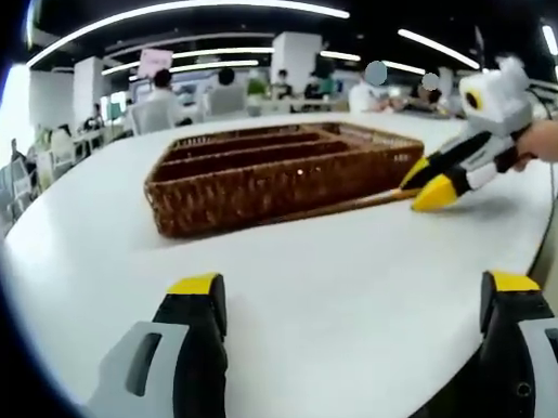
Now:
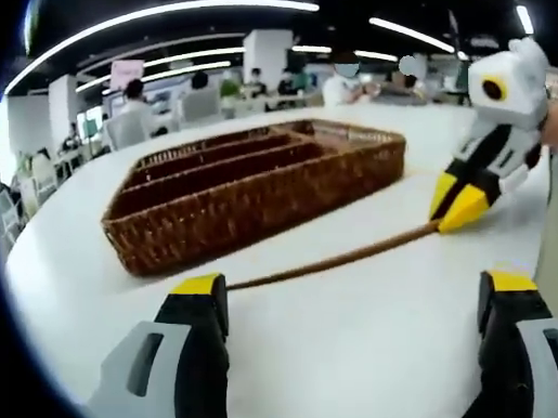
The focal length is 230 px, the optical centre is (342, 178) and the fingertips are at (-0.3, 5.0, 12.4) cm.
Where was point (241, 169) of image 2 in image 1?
[277, 155]
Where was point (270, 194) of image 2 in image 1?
[304, 177]
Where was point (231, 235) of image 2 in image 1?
[264, 209]
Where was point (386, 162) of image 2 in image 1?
[405, 163]
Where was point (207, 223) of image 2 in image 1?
[245, 196]
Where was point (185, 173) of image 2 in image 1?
[225, 154]
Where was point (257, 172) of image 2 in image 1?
[294, 158]
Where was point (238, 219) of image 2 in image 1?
[274, 196]
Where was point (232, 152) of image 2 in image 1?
[266, 142]
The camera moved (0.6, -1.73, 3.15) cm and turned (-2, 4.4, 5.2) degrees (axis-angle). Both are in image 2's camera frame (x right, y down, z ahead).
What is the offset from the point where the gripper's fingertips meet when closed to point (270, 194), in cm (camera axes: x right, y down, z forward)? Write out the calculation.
Match in image 1: (304, 177)
Lens distortion: small
Without the rotation = (304, 177) rotated by (2, -4.4, -5.2) degrees = (285, 173)
Shift in y = 173 - 194 = -21 px
Pixels from centre = 173 - 178 = -5 px
Depth = (focal length * move down - pixels from centre * move ahead) / shift = (230 * (-1.73) - (-5) * 3.15) / (-21) = (-397.9 - (-15.75)) / (-21) = -382.15 / (-21) = 18.2 cm
Right of the camera: about -5.9 cm
Down from the camera: about 1.3 cm
Offset = (right, down, depth) - fingertips = (-5.9, 1.3, 18.2) - (-0.3, 5.0, 12.4) = (-5.6, -3.7, 5.8) cm
Between the fingers? no
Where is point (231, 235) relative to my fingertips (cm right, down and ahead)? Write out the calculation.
Match in image 1: (264, 209)
Lens distortion: too large to triangulate
Depth: about 16.8 cm
Right of the camera: about -9.1 cm
Down from the camera: about 4.6 cm
Offset = (right, down, depth) - fingertips = (-9.1, 4.6, 16.8) - (-0.3, 5.0, 12.4) = (-8.8, -0.4, 4.4) cm
Between the fingers? no
